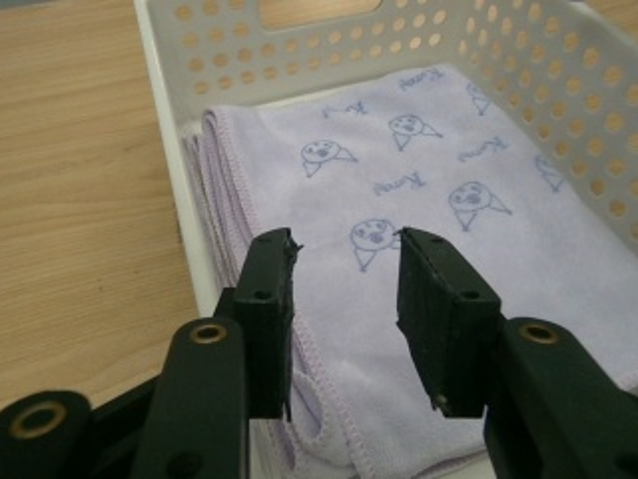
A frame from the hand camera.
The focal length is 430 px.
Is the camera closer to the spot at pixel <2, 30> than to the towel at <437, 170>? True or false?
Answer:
False.
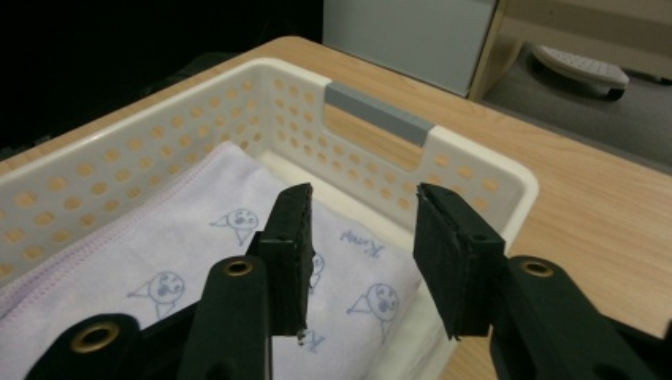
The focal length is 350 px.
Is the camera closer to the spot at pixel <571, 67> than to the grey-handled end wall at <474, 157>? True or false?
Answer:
False.
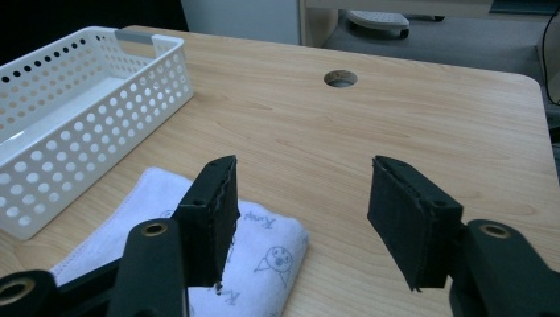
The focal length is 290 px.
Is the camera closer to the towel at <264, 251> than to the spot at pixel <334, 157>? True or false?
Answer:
True.
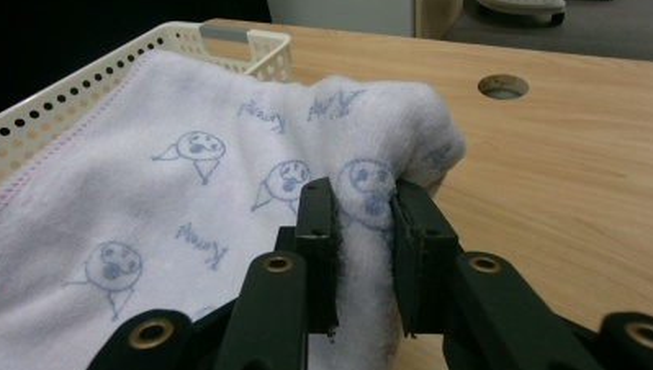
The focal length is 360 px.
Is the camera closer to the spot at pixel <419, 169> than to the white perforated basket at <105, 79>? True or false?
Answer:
True.
